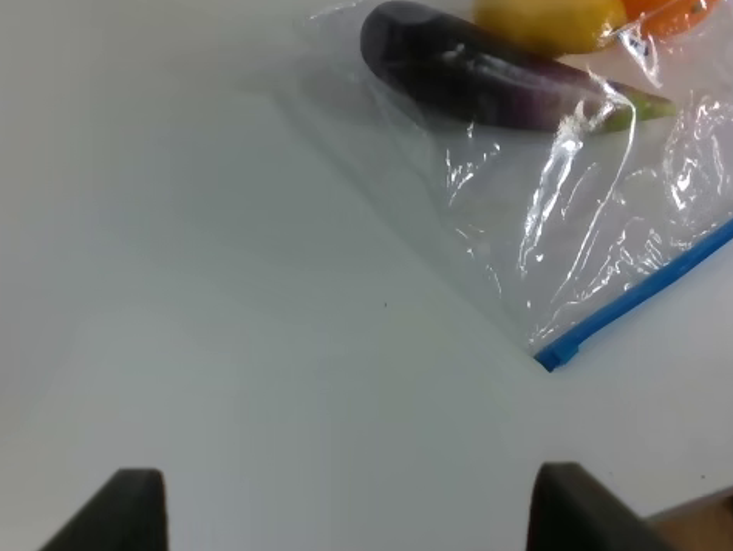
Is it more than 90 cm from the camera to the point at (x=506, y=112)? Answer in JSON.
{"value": false}
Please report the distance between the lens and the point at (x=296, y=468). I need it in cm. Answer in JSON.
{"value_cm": 39.8}
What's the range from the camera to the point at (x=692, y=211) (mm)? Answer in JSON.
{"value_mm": 511}
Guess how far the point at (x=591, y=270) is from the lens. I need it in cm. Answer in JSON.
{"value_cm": 48.0}
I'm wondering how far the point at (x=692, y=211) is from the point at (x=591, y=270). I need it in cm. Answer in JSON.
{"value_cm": 7.4}
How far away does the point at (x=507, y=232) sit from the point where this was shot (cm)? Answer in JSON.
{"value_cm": 48.9}
